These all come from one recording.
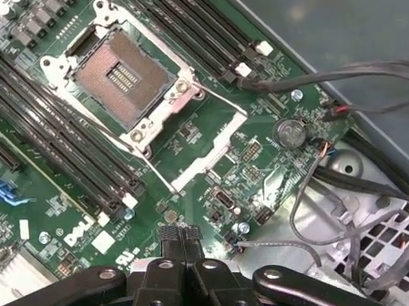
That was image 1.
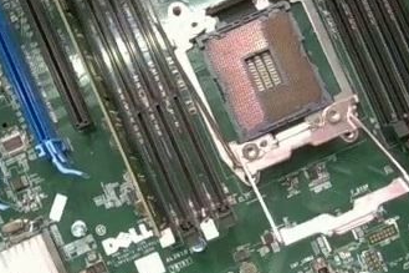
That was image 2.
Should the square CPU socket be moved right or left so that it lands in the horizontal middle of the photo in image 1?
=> Right
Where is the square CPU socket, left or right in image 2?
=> Right
